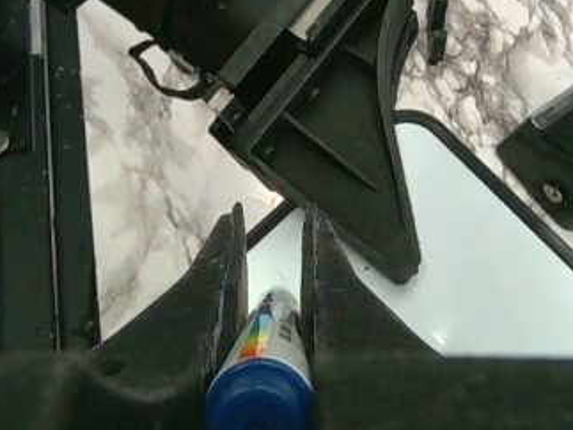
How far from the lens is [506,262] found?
0.876 feet

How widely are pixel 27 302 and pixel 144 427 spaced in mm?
575

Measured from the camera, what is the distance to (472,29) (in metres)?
0.719

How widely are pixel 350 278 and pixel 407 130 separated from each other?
0.629ft

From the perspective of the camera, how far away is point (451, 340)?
0.854ft

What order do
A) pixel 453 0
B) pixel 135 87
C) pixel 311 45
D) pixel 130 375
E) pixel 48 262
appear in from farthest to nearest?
pixel 453 0, pixel 135 87, pixel 48 262, pixel 311 45, pixel 130 375

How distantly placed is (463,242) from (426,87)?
0.443m

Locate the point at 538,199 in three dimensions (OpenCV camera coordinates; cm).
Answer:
(23.1, -1.4, 63.3)

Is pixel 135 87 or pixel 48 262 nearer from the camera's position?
pixel 48 262

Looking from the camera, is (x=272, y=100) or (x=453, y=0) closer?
(x=272, y=100)

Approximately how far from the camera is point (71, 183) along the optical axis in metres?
0.634

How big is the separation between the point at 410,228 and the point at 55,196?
44.4cm

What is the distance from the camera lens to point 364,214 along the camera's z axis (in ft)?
0.876

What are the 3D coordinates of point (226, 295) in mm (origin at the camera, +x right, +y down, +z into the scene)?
(-8, 11, 100)

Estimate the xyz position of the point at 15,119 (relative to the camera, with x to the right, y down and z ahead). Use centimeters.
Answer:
(-25.2, -8.9, 64.8)

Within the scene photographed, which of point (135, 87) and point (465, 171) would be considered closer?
point (465, 171)

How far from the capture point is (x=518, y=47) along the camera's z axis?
71.2cm

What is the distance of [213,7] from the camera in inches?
11.43

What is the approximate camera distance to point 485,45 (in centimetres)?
71.0

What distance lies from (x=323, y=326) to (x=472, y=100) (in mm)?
635

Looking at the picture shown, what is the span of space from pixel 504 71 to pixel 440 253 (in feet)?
1.593

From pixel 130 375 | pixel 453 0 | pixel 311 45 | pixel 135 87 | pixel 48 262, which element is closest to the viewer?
pixel 130 375

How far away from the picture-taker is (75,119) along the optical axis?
2.165ft
